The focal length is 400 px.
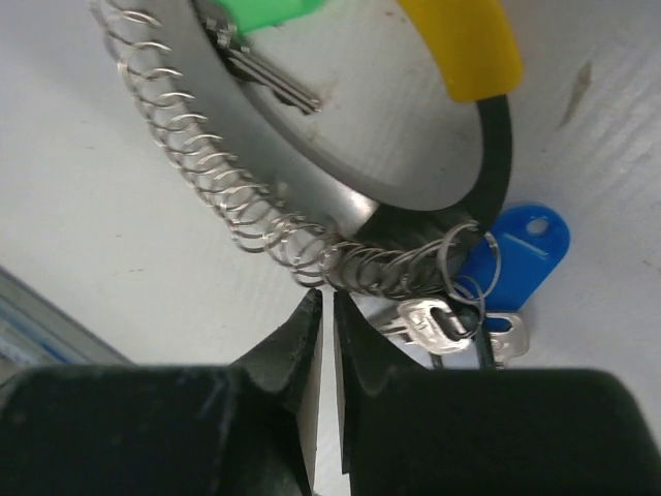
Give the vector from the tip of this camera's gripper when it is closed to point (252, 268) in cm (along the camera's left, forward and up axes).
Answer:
(3.2, 1.9, 1.0)

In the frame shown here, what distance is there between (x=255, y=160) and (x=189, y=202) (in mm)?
41

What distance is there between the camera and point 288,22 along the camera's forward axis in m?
0.116

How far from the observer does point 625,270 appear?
111mm

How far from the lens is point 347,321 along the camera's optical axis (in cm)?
10.9

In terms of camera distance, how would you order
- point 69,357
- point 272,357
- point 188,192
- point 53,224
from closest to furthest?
1. point 272,357
2. point 188,192
3. point 53,224
4. point 69,357

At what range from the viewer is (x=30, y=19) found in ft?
0.505

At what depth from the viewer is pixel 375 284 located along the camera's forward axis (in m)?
0.138

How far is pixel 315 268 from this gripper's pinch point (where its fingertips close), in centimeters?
1.2

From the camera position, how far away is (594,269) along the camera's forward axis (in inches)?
4.49

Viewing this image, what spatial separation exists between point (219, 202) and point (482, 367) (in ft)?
0.368

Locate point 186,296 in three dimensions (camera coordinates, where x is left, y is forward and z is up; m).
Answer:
(0.071, 0.194, -0.022)

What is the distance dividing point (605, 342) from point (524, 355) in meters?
0.024

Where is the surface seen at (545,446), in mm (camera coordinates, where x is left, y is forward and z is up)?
(-16, 30, -15)

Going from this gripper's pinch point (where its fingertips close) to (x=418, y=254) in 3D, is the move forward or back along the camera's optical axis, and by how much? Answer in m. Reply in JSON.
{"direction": "back", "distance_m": 0.025}

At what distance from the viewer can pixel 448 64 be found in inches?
3.62

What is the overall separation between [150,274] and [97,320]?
0.240ft

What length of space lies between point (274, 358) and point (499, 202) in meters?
0.074

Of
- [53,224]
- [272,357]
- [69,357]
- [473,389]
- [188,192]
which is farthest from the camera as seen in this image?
[69,357]

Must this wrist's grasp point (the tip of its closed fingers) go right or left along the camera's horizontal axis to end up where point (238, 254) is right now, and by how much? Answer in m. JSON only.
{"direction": "left", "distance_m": 0.038}

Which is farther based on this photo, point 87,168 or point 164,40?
point 87,168

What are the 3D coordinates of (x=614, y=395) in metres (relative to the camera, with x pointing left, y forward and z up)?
(-0.023, 0.033, -0.012)

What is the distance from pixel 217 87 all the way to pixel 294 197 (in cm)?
4.5

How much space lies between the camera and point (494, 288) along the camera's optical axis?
0.123 m

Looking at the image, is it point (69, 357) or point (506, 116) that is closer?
point (506, 116)

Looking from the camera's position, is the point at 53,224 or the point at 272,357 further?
the point at 53,224

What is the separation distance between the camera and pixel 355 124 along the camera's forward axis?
0.122 m
